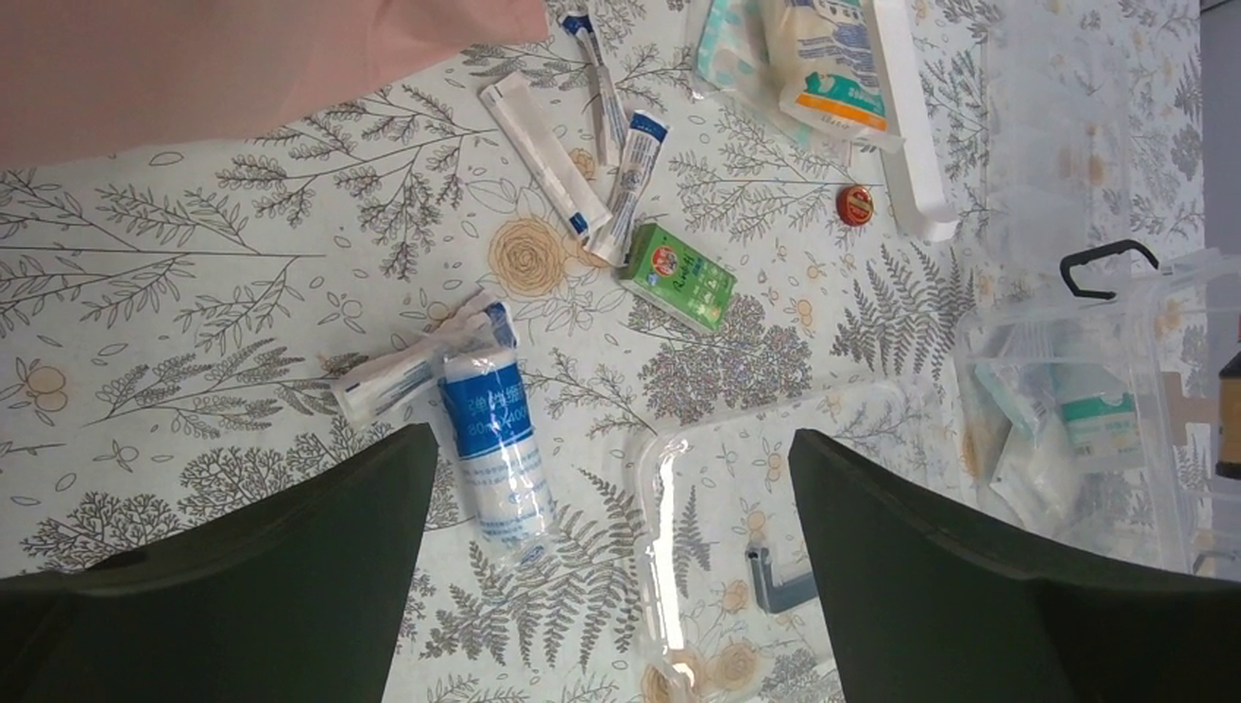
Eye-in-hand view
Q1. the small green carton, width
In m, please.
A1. 0.036 m.

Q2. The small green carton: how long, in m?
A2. 0.061 m.

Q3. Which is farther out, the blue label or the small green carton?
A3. The small green carton.

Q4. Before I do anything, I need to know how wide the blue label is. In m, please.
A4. 0.032 m.

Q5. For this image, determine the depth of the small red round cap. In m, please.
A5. 0.403 m.

